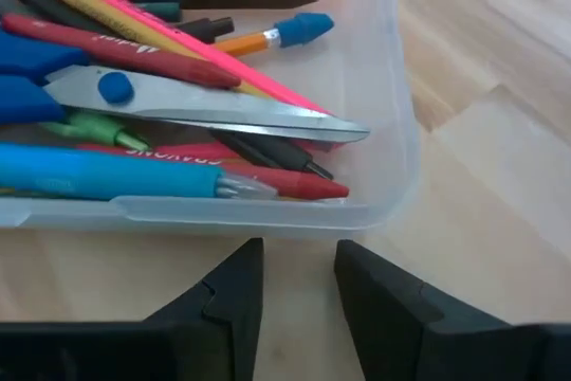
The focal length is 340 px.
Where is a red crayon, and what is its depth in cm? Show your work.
Position in the image: (126, 54)
Endpoints: (1, 23), (240, 83)
Size in the image = √((240 − 1)² + (83 − 23)²) = 246 px
Physical size ≈ 7.0 cm
Distance = focal length × physical size / size in the image = 340 × 7.0 / 246 = 9.7 cm
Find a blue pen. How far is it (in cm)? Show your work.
Position in the image: (79, 174)
Endpoints: (99, 199), (105, 155)
Size in the image = √((105 − 99)² + (199 − 155)²) = 44 px
Physical size ≈ 1.2 cm
Distance = focal length × physical size / size in the image = 340 × 1.2 / 44 = 9.3 cm
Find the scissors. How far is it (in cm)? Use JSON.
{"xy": [8, 78], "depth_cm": 9.1}
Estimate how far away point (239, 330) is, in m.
0.065
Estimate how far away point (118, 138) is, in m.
0.098
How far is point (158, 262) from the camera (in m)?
0.108
